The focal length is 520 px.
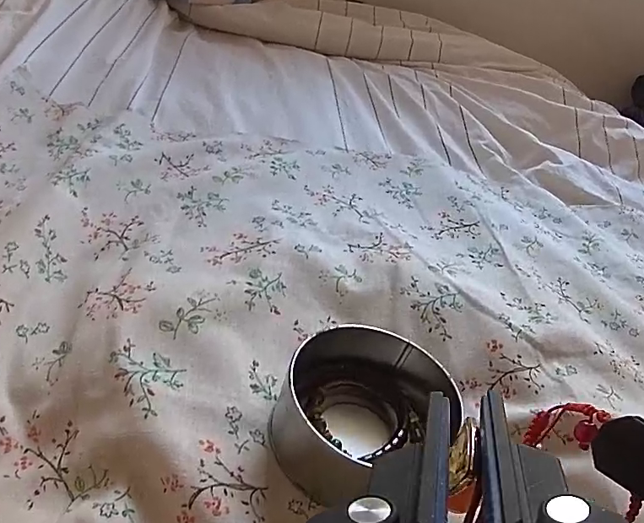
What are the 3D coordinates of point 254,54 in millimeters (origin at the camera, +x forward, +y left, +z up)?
(777, 120, 323)

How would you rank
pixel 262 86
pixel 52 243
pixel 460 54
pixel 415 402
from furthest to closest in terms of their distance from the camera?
1. pixel 460 54
2. pixel 262 86
3. pixel 52 243
4. pixel 415 402

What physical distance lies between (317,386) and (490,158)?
1.592 ft

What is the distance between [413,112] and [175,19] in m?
0.455

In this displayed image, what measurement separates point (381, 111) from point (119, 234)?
423 millimetres

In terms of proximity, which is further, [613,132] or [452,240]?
[613,132]

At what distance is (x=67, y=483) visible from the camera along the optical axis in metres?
0.237

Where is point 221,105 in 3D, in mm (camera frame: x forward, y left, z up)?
(632, 134, 194)

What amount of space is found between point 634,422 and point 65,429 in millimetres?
276

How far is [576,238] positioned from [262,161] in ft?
1.136

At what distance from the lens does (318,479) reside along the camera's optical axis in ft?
0.810

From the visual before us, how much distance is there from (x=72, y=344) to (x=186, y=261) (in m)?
0.108

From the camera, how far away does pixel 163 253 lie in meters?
0.375

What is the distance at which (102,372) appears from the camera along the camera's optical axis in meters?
0.272

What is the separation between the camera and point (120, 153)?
0.478m

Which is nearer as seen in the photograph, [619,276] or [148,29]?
[619,276]

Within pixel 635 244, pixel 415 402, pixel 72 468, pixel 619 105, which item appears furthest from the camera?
pixel 619 105

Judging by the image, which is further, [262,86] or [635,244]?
[262,86]

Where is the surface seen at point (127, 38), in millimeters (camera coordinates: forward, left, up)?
(672, 298, 315)

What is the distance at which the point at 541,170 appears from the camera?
2.177ft

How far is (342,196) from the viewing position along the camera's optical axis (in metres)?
0.508

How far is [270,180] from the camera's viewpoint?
0.495 metres

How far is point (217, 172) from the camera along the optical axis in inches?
18.98
